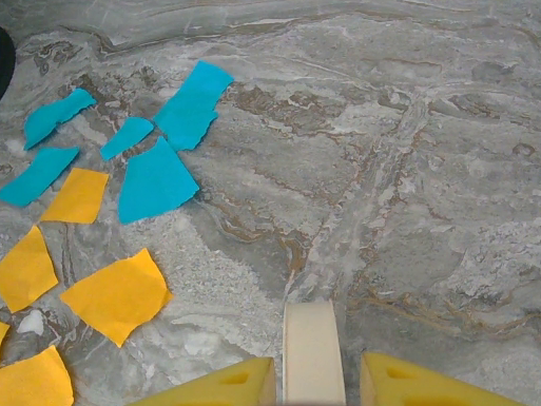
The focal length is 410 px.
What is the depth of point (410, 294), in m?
0.26
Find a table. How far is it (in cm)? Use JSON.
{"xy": [480, 177], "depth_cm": 28.9}
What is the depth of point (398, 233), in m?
0.28
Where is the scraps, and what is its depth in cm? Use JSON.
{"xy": [111, 292], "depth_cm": 29.7}
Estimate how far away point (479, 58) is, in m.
0.34
